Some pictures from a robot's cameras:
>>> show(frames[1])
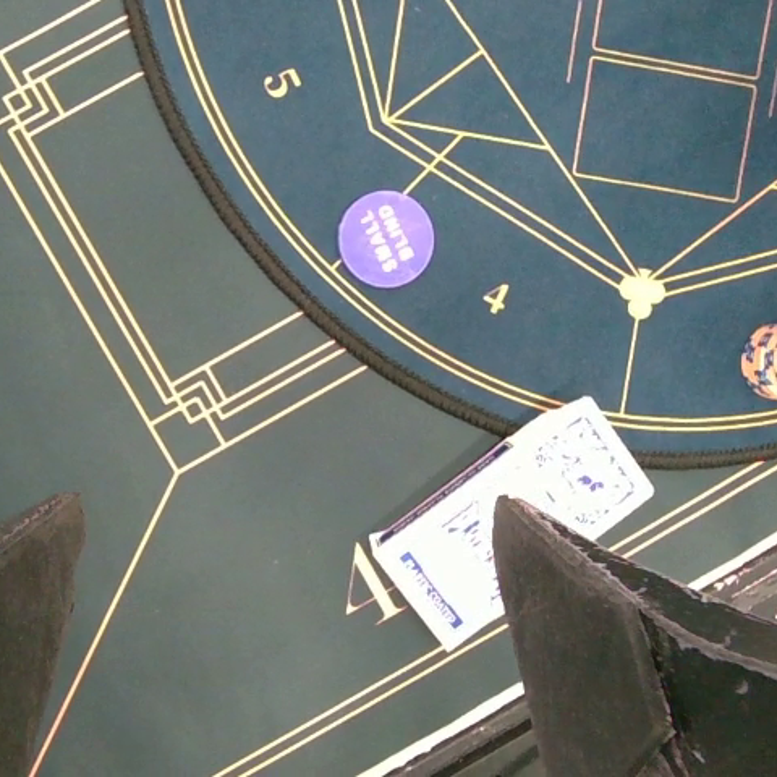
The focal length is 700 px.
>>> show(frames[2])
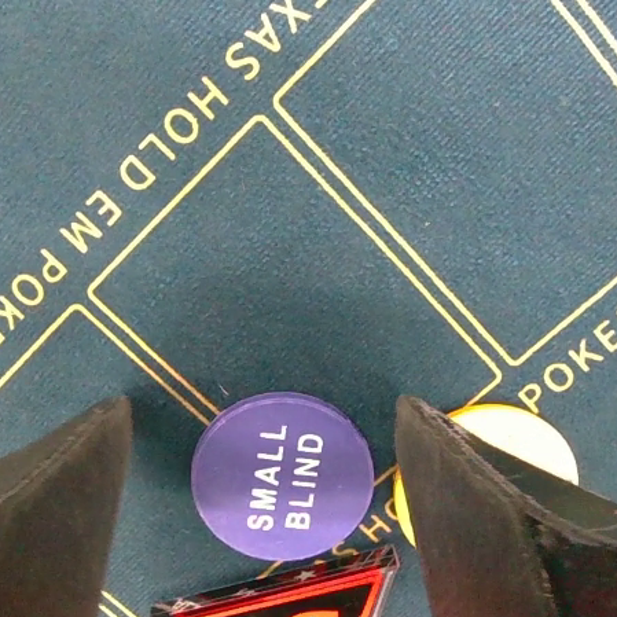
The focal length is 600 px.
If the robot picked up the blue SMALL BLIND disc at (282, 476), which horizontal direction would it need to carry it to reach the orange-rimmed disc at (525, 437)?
right
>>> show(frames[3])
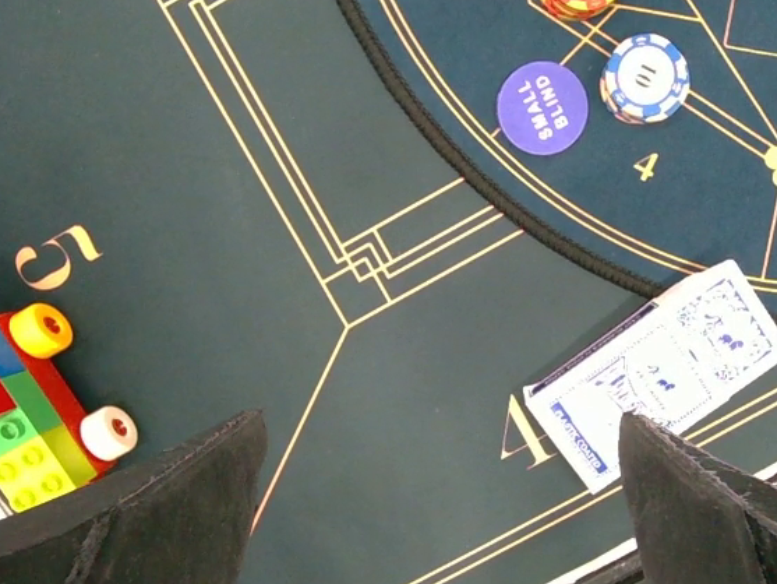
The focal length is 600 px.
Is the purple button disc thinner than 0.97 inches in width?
nope
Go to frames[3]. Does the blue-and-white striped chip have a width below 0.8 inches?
nope
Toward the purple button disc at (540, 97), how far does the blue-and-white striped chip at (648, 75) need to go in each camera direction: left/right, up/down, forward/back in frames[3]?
left: 2.1 inches, down: 0.3 inches, forward: 0.5 inches
